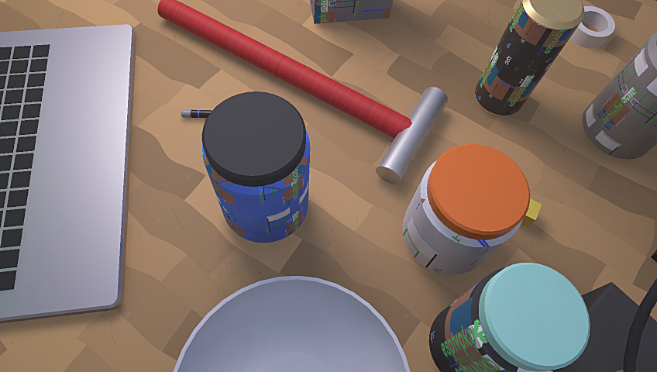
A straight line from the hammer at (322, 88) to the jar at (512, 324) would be 29.9 cm long.
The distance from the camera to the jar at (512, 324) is 28.5 cm.
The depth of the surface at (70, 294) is 40.2 cm.
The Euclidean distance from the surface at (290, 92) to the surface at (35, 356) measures 33.3 cm.
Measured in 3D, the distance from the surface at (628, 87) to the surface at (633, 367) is 24.4 cm.
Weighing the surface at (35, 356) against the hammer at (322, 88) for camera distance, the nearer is the surface at (35, 356).
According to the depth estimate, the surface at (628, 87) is 44.0 cm from the camera.
